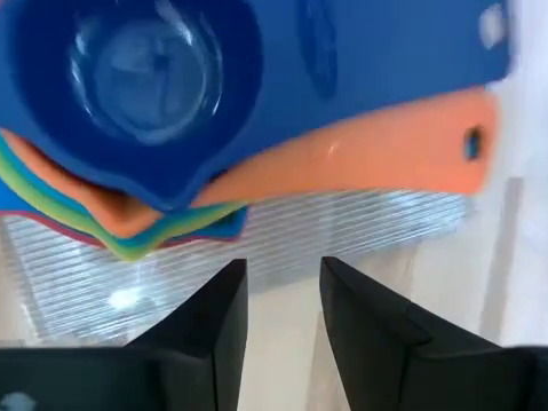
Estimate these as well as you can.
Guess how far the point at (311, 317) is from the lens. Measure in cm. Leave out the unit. 17.5
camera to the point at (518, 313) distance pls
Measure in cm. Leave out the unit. 20.1
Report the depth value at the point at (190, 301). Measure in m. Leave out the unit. 0.075
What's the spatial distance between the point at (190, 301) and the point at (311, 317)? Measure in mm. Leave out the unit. 111
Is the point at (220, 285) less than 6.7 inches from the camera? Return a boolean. true
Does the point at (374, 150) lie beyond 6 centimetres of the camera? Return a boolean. true
